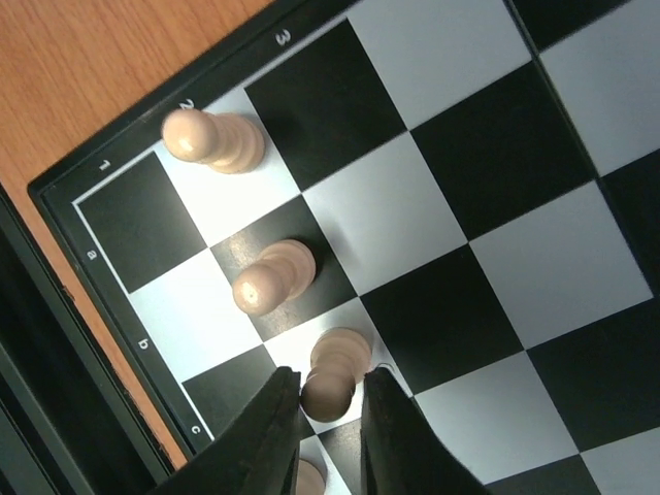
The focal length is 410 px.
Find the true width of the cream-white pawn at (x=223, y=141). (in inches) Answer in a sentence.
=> I'd put it at 0.4 inches.
